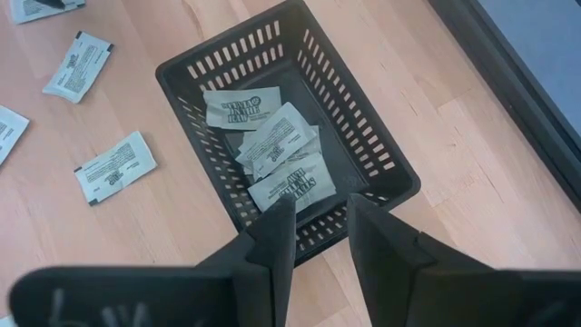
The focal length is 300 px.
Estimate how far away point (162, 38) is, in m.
0.256
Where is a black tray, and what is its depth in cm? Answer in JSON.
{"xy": [275, 51], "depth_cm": 23.5}
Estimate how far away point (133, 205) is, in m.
0.233
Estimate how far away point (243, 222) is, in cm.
18.4
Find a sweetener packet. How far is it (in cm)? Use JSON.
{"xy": [241, 109], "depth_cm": 23.8}
